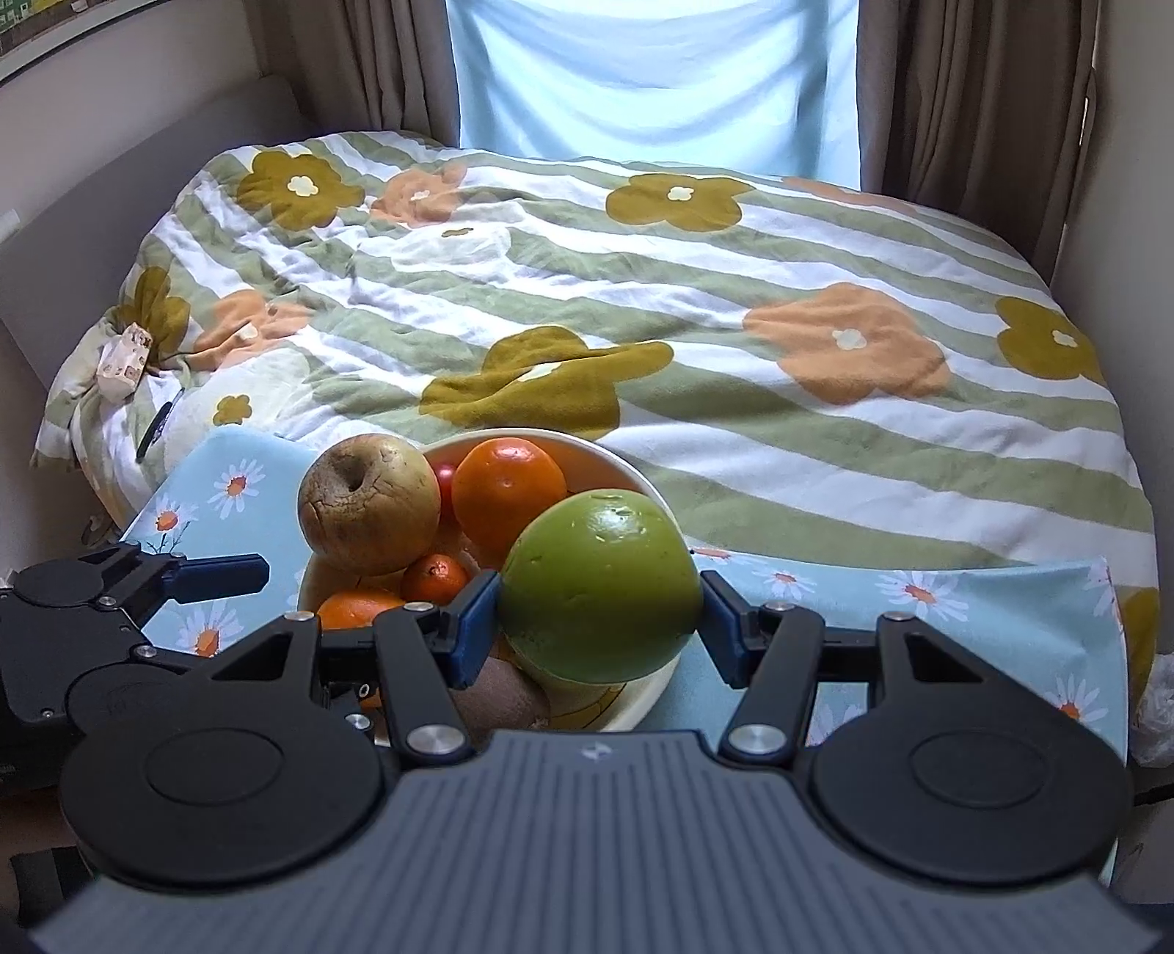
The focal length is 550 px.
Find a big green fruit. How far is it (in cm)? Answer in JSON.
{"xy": [601, 588], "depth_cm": 11.5}
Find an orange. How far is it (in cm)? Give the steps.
Pixel: (507, 478)
Edges: (462, 528), (542, 450)
Apparent size = sqrt((542 - 462)**2 + (528 - 450)**2) = 112 px
Physical size ~ 5.8 cm
Distance = focal length * physical size / apparent size = 550 * 5.8 / 112 = 28.5 cm
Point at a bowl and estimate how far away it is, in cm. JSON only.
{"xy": [580, 707], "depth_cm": 22.2}
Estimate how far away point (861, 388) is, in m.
0.603
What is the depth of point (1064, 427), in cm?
50.1
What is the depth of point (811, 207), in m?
0.892
